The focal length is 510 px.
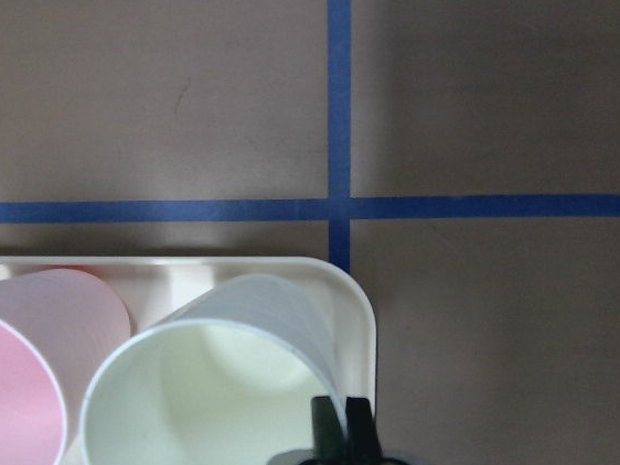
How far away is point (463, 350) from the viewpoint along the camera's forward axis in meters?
0.242

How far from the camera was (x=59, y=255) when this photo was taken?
0.802 feet

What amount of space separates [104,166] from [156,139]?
2.8cm

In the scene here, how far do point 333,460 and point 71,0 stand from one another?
0.216 m

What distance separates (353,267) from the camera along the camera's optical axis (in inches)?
9.38

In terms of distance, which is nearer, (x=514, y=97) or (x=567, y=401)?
(x=514, y=97)

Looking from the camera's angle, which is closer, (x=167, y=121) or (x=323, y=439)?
(x=323, y=439)

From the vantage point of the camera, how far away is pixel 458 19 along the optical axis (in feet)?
0.710

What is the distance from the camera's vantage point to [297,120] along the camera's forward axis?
0.228 m

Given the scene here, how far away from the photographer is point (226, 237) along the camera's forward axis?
0.784ft

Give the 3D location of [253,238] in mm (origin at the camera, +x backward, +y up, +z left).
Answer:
(-238, -3, 26)

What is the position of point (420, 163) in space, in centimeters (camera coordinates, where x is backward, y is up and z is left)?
(-22.8, 3.1, -4.9)

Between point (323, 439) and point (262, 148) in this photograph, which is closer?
point (323, 439)

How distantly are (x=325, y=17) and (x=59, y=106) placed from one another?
0.412 feet

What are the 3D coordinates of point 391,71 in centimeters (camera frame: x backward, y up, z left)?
(-22.2, 6.9, -3.5)

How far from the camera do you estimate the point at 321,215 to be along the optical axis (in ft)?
0.770

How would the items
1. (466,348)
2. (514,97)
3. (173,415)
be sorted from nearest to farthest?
(173,415), (514,97), (466,348)

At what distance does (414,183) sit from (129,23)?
0.143 m

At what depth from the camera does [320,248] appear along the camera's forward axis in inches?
9.35

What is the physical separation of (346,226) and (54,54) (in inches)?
5.95

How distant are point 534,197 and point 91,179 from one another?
0.202 meters

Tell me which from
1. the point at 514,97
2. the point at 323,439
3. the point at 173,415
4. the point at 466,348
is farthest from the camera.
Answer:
the point at 466,348

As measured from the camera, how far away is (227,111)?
22.9 centimetres
